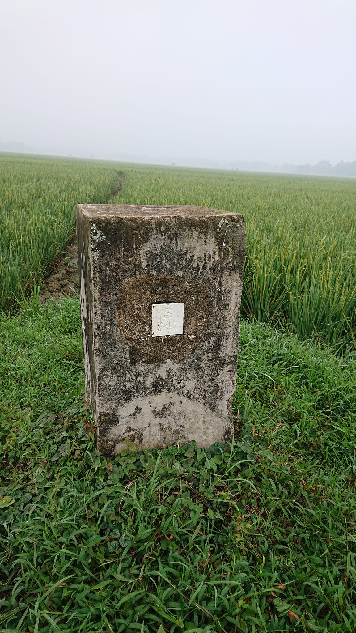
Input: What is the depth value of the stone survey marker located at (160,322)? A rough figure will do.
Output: about 133 cm
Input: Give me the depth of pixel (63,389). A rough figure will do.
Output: about 177 cm
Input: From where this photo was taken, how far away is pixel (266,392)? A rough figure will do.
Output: about 180 cm
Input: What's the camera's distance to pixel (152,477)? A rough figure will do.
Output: about 132 cm
